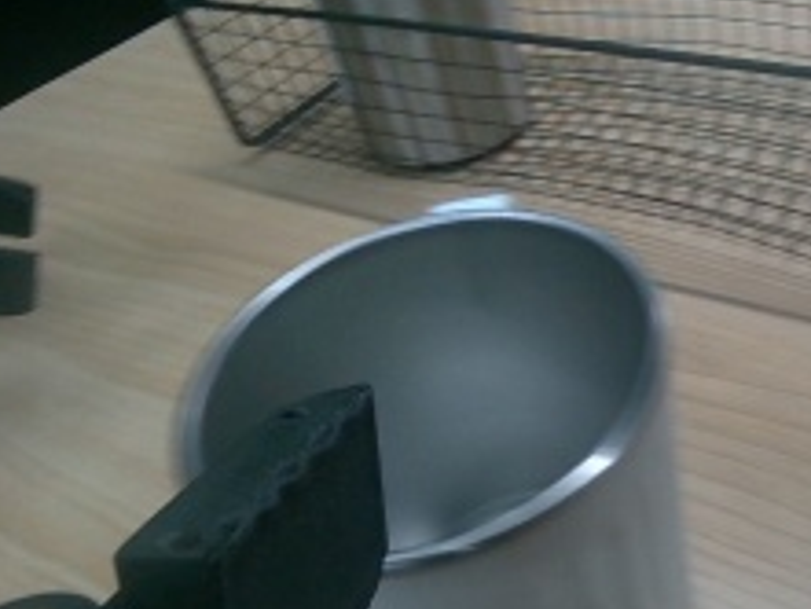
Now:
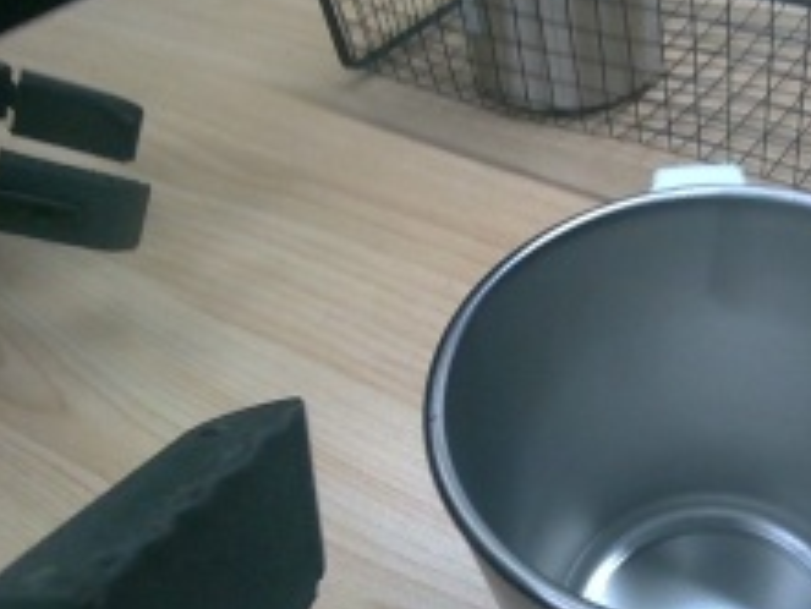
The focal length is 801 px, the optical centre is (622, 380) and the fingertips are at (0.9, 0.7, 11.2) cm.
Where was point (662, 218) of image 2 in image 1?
[413, 244]
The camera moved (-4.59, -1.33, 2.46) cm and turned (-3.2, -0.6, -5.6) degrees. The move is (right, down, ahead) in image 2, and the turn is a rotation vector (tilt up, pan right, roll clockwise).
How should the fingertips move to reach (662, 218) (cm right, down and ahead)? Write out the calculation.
Match in image 1: (413, 244)
Lens distortion: small
Corrected for the turn = (413, 244) rotated by (3.2, 0.6, 5.6) degrees = (436, 178)
Parallax in x = 436 − 662 = -226 px
Pixels from centre = 436 − 622 = -186 px
Depth = (focal length × move right − pixels from centre × move ahead) / parallax = (801 × (-4.59) − (-186) × 2.46) / (-226) = (-3676.59 − (-457.56)) / (-226) = -3219.03 / (-226) = 14.2 cm
Right of the camera = (x − centre x) × depth / focal length = (662 − 622) × 14.2 / 801 = 0.7 cm
Down from the camera = (y − centre y) × depth / focal length = (218 − 380) × 14.2 / 801 = -2.9 cm
From the fingertips = (right, down, depth) − fingertips = (0.7, -2.9, 14.2) − (0.9, 0.7, 11.2) = (-0.2, -3.6, 3.0) cm
Between the fingers? no
